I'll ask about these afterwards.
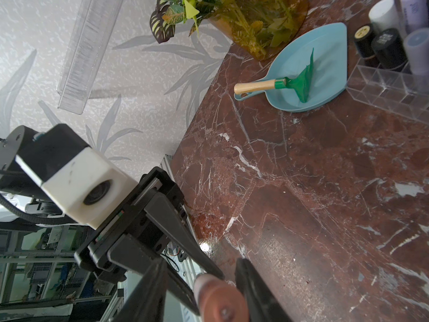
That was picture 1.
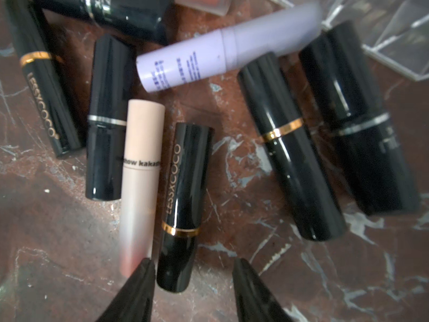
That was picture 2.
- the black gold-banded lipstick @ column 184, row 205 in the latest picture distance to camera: 8.5 centimeters
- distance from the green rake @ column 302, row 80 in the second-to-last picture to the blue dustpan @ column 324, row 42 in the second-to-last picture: 7.4 centimeters
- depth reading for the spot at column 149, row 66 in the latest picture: 8.2 centimeters
